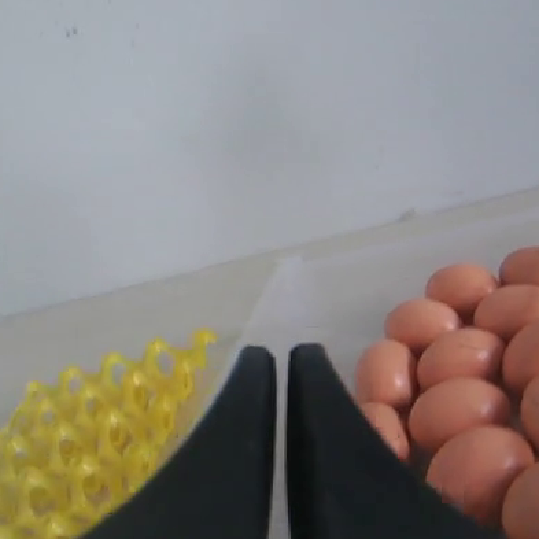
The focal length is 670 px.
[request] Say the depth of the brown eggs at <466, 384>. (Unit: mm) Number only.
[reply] 396
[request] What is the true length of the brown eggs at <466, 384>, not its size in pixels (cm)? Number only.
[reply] 5.9
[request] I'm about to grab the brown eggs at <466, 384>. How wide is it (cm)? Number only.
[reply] 3.1
